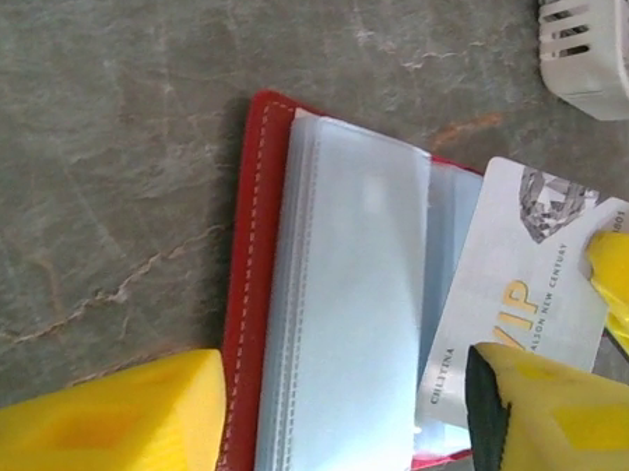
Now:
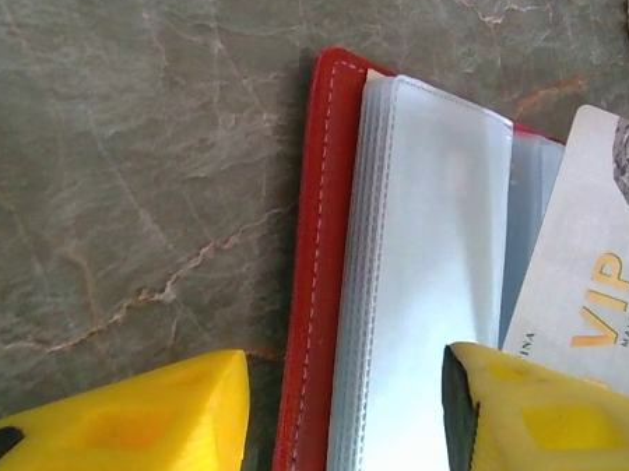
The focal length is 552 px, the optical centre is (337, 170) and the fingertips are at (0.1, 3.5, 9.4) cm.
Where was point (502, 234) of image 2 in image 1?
[420, 254]
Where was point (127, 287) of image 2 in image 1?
[86, 288]
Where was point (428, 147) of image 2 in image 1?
[349, 176]
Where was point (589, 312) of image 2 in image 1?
[500, 330]
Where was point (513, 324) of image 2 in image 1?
[436, 342]
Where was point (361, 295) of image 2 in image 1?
[289, 302]
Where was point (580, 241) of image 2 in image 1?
[492, 271]
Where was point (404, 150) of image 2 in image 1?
[327, 178]
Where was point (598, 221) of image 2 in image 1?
[508, 254]
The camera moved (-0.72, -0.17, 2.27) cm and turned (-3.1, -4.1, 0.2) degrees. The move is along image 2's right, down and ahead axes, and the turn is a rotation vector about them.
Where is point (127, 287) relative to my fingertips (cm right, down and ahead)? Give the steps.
Match in image 1: (86, 288)
Lens distortion: small
With the camera's turn undone = (86, 288) rotated by (3.1, 4.1, -0.2) degrees = (135, 255)
Shift in y = 255 − 287 = -32 px
Pixels from centre = 255 − 170 = 85 px
Depth = (focal length × move down − pixels from centre × move ahead) / shift = (552 × (-0.17) − 85 × 2.27) / (-32) = (-93.84 − 192.95) / (-32) = -286.79 / (-32) = 9.0 cm
Right of the camera = (x − centre x) × depth / focal length = (127 − 337) × 9.0 / 552 = -3.4 cm
Down from the camera = (y − centre y) × depth / focal length = (287 − 170) × 9.0 / 552 = 1.9 cm
From the fingertips = (right, down, depth) − fingertips = (-3.4, 1.9, 9.0) − (0.1, 3.5, 9.4) = (-3.5, -1.6, -0.4) cm
Would closing now pinch that exact spot? maybe
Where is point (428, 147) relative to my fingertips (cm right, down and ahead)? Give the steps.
Match in image 1: (349, 176)
Lens distortion: small
With the camera's turn undone = (349, 176) rotated by (3.1, 4.1, -0.2) degrees = (389, 146)
Shift in x = 389 − 428 = -39 px
Pixels from centre = 389 − 337 = 52 px
Depth = (focal length × move right − pixels from centre × move ahead) / shift = (552 × (-0.72) − 52 × 2.27) / (-39) = (-397.44 − 118.04) / (-39) = -515.48 / (-39) = 13.2 cm
Right of the camera = (x − centre x) × depth / focal length = (428 − 337) × 13.2 / 552 = 2.2 cm
Down from the camera = (y − centre y) × depth / focal length = (147 − 170) × 13.2 / 552 = -0.5 cm
From the fingertips = (right, down, depth) − fingertips = (2.2, -0.5, 13.2) − (0.1, 3.5, 9.4) = (2.1, -4.0, 3.8) cm
Would closing now pinch that exact spot? no
